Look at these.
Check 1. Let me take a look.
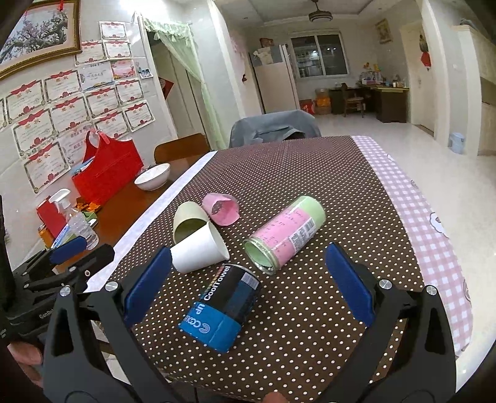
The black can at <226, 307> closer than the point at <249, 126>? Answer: Yes
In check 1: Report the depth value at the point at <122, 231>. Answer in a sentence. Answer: Looking through the camera, the point at <122, 231> is about 48.3 cm away.
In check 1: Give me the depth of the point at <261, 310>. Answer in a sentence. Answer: From where the picture was taken, the point at <261, 310> is about 22.4 cm away.
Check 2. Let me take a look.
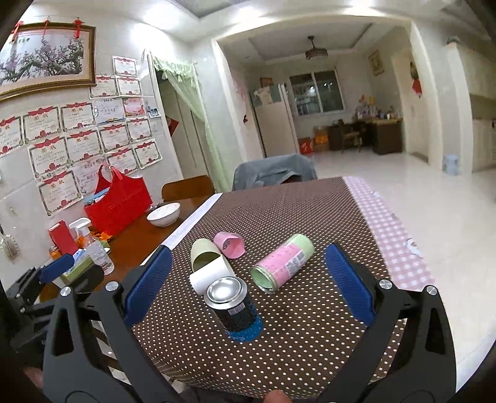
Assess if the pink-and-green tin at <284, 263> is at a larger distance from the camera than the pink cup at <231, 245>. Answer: No
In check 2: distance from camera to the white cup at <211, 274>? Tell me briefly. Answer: The depth of the white cup at <211, 274> is 35.4 cm.
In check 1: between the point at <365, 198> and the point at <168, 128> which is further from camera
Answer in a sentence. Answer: Of the pair the point at <365, 198> and the point at <168, 128>, the one farther out is the point at <168, 128>.
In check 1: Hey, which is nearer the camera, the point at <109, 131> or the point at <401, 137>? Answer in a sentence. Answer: Of the point at <109, 131> and the point at <401, 137>, the shallower in depth is the point at <109, 131>.
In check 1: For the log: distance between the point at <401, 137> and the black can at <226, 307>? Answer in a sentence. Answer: The point at <401, 137> and the black can at <226, 307> sit about 308.6 cm from each other.
